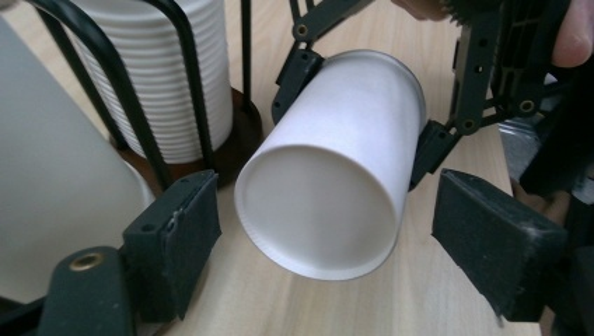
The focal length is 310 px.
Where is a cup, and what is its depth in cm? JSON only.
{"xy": [324, 178], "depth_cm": 8.9}
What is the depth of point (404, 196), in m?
0.096
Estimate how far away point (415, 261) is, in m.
0.193
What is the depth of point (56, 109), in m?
0.085
